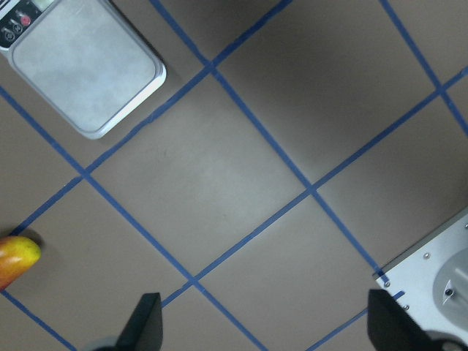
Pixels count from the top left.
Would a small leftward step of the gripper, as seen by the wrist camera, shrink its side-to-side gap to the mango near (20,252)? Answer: Yes.
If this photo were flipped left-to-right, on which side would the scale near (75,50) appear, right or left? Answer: Right.
